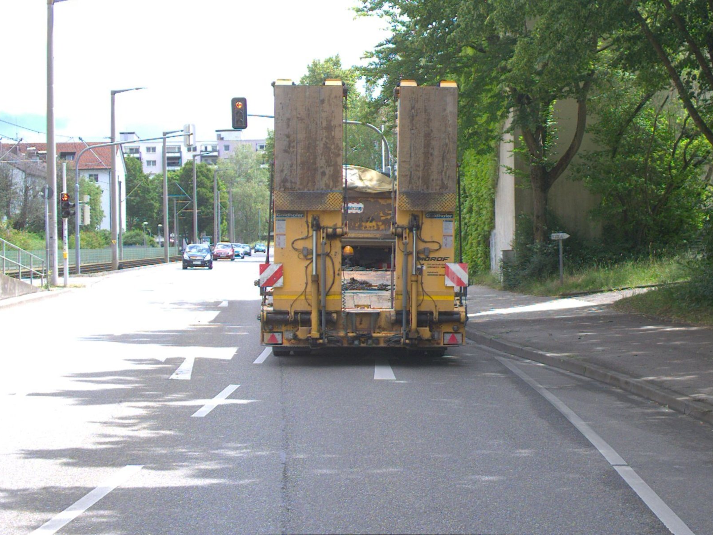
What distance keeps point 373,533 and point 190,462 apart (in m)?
2.99

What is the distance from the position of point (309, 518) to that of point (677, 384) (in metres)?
7.87

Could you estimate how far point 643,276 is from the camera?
117ft

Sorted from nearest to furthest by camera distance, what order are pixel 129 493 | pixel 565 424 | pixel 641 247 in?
pixel 129 493 < pixel 565 424 < pixel 641 247

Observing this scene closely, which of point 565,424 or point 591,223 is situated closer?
point 565,424

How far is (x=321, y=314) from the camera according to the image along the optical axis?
18247 millimetres

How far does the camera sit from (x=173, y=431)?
12628mm

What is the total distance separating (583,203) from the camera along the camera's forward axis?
41.5m

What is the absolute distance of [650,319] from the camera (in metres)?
26.5

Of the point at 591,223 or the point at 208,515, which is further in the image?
the point at 591,223

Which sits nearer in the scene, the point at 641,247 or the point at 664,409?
the point at 664,409

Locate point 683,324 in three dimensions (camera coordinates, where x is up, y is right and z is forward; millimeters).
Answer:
(-924, 5326, 24831)

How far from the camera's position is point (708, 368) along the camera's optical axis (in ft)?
56.0

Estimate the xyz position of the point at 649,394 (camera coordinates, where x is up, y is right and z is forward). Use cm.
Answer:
(-129, 300, 1565)

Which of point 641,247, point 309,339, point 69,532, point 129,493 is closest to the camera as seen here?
point 69,532

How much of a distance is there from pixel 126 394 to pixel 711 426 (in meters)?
5.97

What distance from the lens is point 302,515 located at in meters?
8.89

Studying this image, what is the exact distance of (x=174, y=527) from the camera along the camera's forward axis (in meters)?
8.38

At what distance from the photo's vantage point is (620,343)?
2132 centimetres

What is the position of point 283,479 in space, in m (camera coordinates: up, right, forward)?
(-1.39, -0.49, 10.13)

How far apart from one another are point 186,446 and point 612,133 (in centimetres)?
3024

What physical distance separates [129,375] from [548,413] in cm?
579

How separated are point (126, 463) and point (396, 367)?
842 cm
